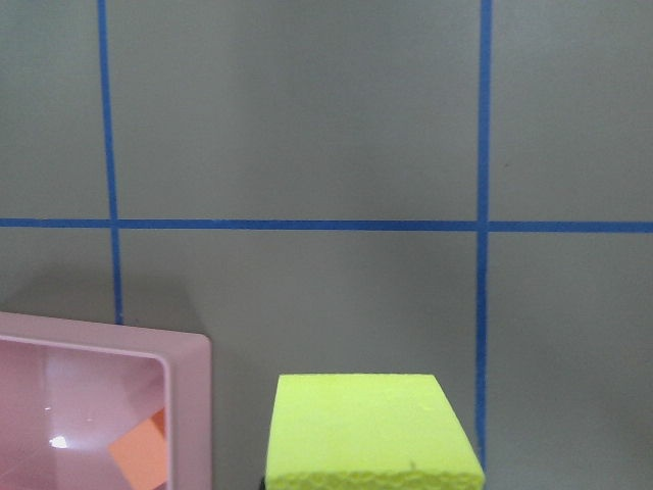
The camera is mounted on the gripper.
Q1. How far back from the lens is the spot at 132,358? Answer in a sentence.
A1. The spot at 132,358 sits about 53.4cm away.

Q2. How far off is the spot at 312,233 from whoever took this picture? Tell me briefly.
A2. Maybe 47.9cm.

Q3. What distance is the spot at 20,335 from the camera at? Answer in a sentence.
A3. The camera is 45.2cm from the spot at 20,335.

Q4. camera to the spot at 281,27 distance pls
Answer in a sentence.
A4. I'd estimate 46.9cm.

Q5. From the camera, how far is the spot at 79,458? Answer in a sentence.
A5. It's about 56.2cm away.

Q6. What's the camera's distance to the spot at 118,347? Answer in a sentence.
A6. Its depth is about 42.5cm.

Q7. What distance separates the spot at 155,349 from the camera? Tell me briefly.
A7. Approximately 42.9cm.

